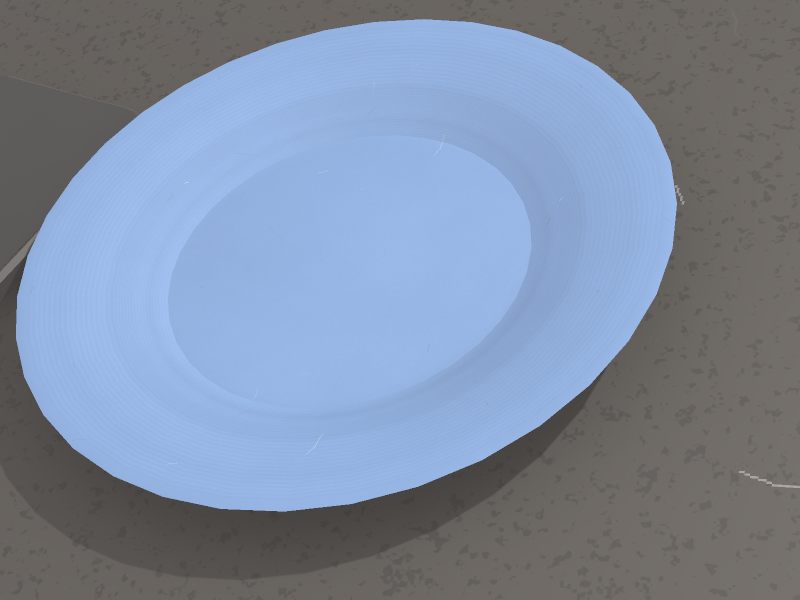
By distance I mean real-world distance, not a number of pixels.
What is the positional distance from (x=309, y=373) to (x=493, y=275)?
54 mm

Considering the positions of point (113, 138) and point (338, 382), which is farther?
point (113, 138)

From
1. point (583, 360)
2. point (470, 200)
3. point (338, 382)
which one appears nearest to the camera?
point (583, 360)

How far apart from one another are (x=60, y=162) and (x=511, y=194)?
14.0 cm

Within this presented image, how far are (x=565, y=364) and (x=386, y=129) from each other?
0.376 ft

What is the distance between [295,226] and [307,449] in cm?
8.5

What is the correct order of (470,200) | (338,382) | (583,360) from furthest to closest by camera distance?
(470,200), (338,382), (583,360)

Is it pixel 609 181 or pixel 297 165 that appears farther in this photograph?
pixel 297 165

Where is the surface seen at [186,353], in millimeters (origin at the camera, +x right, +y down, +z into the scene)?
(-56, 14, 395)

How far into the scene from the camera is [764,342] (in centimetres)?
36.2

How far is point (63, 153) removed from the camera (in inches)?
17.98

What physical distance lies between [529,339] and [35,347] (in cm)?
12.8

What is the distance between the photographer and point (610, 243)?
37.7 centimetres

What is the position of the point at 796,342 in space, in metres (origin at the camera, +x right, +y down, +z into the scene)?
(0.094, 0.010, 0.360)

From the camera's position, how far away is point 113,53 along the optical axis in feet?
1.64

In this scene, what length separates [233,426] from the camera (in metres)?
0.37

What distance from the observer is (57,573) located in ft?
1.18

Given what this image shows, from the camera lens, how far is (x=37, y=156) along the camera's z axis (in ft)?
1.50

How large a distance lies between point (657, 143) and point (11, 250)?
18.3cm

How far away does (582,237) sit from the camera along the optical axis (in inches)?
15.10

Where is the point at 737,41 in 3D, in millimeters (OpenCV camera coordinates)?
(97, -75, 438)

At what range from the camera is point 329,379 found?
37.8 centimetres

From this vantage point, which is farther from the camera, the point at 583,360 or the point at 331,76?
the point at 331,76
